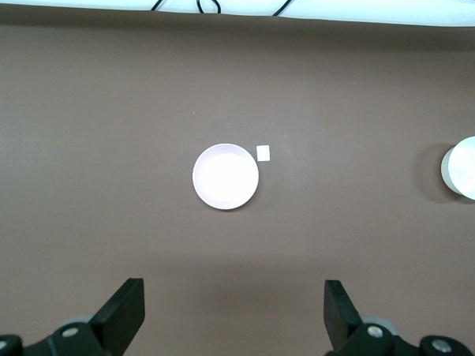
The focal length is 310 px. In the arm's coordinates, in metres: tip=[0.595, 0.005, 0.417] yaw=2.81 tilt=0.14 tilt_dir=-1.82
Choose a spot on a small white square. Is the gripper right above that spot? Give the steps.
Small white square: pixel (263, 153)
Where the gripper would land: (253, 214)
Error right in the picture ≈ 0.024 m
Error up in the picture ≈ 0.116 m
Picture right, in the arm's axes = (cos(yaw), sin(yaw)) = (cos(2.81), sin(2.81)) = (-0.946, 0.326)
Picture up, in the arm's axes = (-sin(yaw), cos(yaw)) = (-0.326, -0.946)
Move = error right * picture right + error up * picture up = 0.024 * (-0.946, 0.326) + 0.116 * (-0.326, -0.946) = (-0.061, -0.102) m
Target = tip + move = (0.595, 0.005) + (-0.061, -0.102) = (0.534, -0.097) m
Distance to move = sqrt((-0.061)^2 + (-0.102)^2) = 0.119 m
Lined up (within 0.02 m)? 0.119 >= 0.02, so no
